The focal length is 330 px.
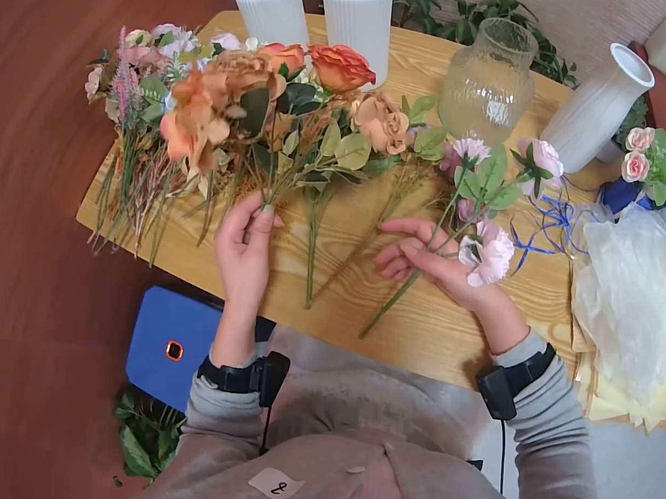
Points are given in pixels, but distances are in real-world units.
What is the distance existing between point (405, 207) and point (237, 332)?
0.276 metres

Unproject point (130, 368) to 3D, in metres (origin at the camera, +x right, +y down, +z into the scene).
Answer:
(-0.543, 0.312, 0.725)

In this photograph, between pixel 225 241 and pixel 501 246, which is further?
pixel 225 241

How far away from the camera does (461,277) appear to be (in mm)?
330

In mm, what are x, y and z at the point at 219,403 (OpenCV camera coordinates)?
(-134, 177, 340)

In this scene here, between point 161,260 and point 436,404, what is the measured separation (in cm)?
51.6

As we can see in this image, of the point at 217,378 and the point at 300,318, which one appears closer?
the point at 217,378

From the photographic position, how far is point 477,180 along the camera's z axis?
33.8 centimetres

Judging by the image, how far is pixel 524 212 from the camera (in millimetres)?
426

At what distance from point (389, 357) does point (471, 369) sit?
0.359ft

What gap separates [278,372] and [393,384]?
10.33 inches

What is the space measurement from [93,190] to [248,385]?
49.8cm

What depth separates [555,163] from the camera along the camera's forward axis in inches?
10.96

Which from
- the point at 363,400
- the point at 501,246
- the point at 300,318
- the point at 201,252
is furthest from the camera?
the point at 363,400

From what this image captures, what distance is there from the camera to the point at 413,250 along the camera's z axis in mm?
357

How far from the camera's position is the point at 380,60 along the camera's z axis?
0.456 m

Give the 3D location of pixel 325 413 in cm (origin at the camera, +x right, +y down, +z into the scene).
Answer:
(-1.6, 24.8, 46.1)

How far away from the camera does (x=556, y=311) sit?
38.8cm

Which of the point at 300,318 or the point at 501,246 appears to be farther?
the point at 300,318

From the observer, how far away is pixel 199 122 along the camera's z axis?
20.7 centimetres

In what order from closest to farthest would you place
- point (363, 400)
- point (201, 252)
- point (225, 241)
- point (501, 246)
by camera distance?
point (501, 246) < point (225, 241) < point (201, 252) < point (363, 400)

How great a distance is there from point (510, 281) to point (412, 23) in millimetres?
1612

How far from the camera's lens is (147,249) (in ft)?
1.577
